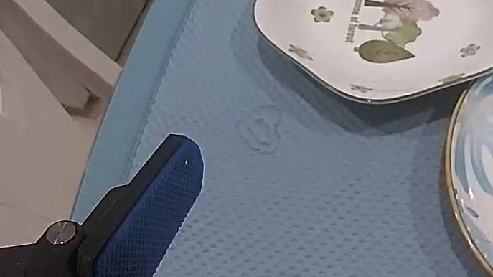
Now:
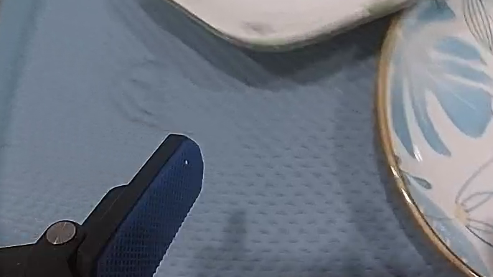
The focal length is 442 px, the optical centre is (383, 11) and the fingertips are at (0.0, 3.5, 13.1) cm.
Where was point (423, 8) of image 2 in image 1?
[486, 83]
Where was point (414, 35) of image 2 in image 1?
[477, 104]
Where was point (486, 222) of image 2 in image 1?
out of view
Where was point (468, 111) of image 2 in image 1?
out of view
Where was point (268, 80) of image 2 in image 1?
[362, 128]
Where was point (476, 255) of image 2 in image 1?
out of view
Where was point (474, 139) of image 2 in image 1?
out of view
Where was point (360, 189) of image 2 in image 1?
[425, 216]
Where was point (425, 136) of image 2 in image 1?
[478, 180]
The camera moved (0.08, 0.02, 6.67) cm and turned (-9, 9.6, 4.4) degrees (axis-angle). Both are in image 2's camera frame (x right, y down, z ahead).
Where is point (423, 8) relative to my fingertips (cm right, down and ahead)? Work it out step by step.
Match in image 1: (486, 83)
Lens distortion: too large to triangulate
Depth by eye ≈ 21.4 cm
Right of the camera = (x − centre x) × depth ÷ focal length = (423 − 383) × 21.4 ÷ 442 = 1.9 cm
Down from the camera = (y − centre y) × depth ÷ focal length = (8 − 11) × 21.4 ÷ 442 = -0.1 cm
Offset = (right, down, depth) − fingertips = (1.9, -0.1, 21.4) − (0.0, 3.5, 13.1) = (1.9, -3.6, 8.3) cm
Between the fingers? no
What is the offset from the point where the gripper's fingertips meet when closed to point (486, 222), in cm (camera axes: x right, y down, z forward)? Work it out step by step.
Match in image 1: out of view, so can't triangulate
Depth by eye ≈ 17.3 cm
Right of the camera ≈ 4.5 cm
Down from the camera ≈ 9.2 cm
Offset = (right, down, depth) − fingertips = (4.5, 9.2, 17.3) − (0.0, 3.5, 13.1) = (4.5, 5.7, 4.2) cm
Between the fingers? no
